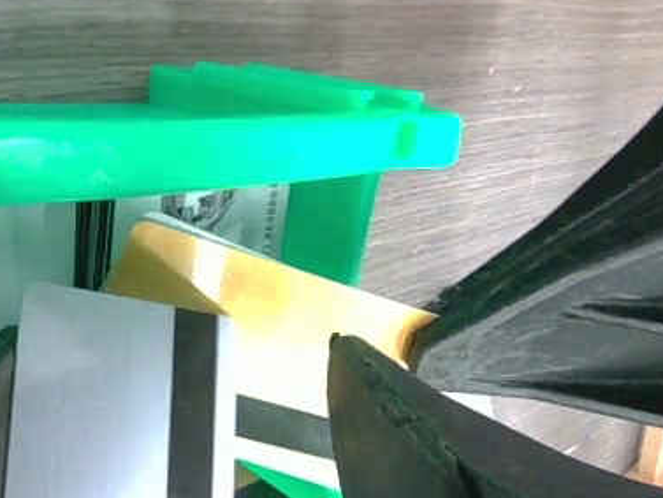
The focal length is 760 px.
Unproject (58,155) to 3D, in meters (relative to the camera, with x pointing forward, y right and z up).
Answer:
(0.089, -0.033, 0.011)

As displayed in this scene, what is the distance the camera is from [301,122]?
0.392ft

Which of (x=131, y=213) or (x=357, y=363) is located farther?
(x=131, y=213)

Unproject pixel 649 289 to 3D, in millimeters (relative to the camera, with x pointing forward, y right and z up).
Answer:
(172, 65, -8)

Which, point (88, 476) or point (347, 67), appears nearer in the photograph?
point (88, 476)

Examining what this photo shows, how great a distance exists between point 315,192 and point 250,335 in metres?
0.054

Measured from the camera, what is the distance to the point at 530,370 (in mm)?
180

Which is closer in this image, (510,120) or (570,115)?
(510,120)

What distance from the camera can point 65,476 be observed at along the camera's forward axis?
0.408 ft

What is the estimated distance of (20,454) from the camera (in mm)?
121

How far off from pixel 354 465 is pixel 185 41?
11.8 cm

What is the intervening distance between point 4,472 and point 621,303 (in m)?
0.129

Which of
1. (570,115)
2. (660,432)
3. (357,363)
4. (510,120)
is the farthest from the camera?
(660,432)

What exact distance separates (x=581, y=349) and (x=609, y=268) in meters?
0.024

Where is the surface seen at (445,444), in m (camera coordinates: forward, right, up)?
(0.090, 0.012, -0.022)

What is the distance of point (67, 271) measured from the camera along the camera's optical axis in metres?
0.163

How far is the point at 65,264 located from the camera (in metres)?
0.162

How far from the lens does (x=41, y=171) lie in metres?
0.088

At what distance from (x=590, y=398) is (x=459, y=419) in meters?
0.093

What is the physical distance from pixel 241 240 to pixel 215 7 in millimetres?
61

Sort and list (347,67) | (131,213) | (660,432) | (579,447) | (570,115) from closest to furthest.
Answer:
(131,213)
(347,67)
(570,115)
(579,447)
(660,432)

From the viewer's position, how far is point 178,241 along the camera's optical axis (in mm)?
149

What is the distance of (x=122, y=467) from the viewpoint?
0.129 metres
